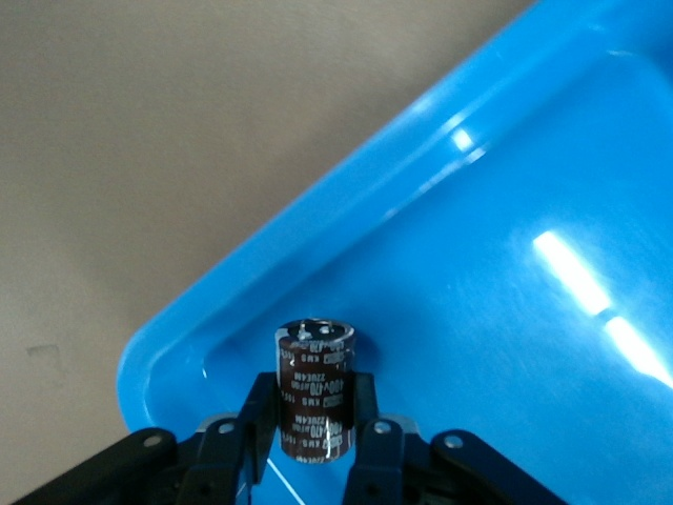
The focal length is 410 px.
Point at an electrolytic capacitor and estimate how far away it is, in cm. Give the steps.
Position in the image: (312, 362)
Edges: (315, 319), (315, 463)
Apparent span = 463 − 319 = 144 px
True span ≈ 5.0 cm
Distance from the camera = focal length × true span ÷ apparent span = 410 × 5.0 ÷ 144 = 14.2 cm
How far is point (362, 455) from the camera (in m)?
0.10
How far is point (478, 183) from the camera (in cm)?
14.7
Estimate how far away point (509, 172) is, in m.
0.14
